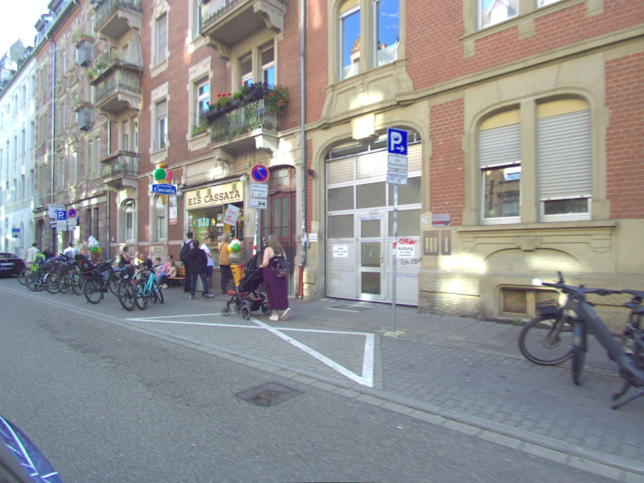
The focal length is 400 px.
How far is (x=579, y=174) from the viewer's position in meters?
6.42

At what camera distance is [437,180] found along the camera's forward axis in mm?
7990

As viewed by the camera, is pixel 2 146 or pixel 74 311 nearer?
pixel 74 311

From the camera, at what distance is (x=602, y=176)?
19.9ft

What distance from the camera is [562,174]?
6.58 metres

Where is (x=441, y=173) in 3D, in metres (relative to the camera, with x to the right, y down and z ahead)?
(2.38, -1.32, 7.91)

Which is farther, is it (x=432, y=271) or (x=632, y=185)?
(x=432, y=271)

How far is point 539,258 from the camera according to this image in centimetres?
668

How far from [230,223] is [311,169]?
10.4 ft

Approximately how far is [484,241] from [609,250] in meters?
1.91

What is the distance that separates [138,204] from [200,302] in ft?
30.0

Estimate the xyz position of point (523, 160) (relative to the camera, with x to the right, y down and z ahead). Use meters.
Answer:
(3.62, -1.41, 7.08)

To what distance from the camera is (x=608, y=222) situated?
5944 mm

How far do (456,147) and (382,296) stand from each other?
3509 millimetres

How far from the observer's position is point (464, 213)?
7589 mm

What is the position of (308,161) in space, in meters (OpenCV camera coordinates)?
(-0.35, -2.04, 10.56)

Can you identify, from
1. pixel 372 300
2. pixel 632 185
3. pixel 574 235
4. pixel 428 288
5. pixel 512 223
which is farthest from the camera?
pixel 372 300

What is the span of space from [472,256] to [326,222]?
406 centimetres

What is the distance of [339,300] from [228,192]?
549 centimetres

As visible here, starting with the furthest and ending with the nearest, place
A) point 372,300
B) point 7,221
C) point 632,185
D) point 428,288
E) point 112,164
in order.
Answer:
1. point 7,221
2. point 112,164
3. point 372,300
4. point 428,288
5. point 632,185

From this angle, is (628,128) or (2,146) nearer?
(628,128)

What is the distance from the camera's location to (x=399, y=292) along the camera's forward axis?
8.84 m

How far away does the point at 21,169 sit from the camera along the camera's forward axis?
33.9m
